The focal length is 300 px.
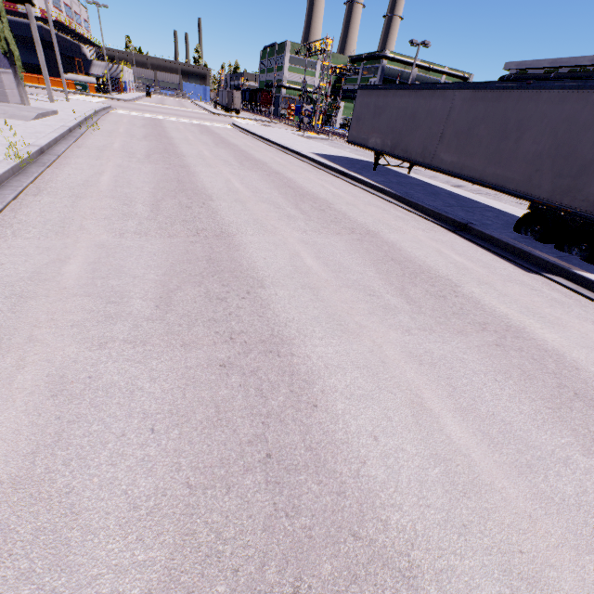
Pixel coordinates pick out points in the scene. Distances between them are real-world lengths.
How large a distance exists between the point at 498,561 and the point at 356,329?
2.48 metres

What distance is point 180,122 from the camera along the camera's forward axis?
25828 mm

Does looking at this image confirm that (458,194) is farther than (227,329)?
Yes

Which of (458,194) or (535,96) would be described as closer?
(535,96)

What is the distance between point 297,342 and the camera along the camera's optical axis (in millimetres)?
3635

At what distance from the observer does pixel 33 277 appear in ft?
13.0

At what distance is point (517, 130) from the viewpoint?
28.3 ft

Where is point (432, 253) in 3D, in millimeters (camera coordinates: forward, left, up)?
(6977, -3172, 1014)

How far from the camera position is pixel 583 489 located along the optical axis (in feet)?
8.32

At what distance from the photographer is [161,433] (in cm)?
242

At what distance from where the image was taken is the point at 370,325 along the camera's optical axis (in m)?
4.16

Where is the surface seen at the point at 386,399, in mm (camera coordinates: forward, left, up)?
(3066, -925, -1059)

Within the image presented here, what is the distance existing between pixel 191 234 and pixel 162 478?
185 inches

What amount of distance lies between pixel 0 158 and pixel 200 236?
20.8ft

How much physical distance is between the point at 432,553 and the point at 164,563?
67.8 inches

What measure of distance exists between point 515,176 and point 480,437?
897 cm

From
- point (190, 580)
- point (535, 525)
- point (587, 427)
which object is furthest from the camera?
point (587, 427)

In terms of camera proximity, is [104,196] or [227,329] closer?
[227,329]

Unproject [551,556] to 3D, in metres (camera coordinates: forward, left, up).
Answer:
(2.08, -1.79, -1.82)

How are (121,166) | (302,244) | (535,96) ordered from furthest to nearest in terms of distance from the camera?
1. (121,166)
2. (535,96)
3. (302,244)

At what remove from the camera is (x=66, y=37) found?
54.0m

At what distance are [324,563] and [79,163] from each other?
38.6ft

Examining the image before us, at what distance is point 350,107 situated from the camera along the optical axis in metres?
64.0
